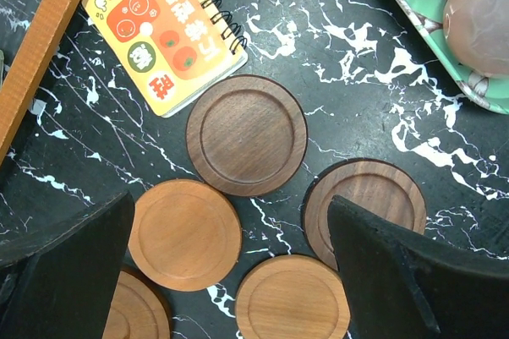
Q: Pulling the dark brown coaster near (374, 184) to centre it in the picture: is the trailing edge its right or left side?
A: right
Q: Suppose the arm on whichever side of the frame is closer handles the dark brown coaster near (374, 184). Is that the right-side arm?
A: yes
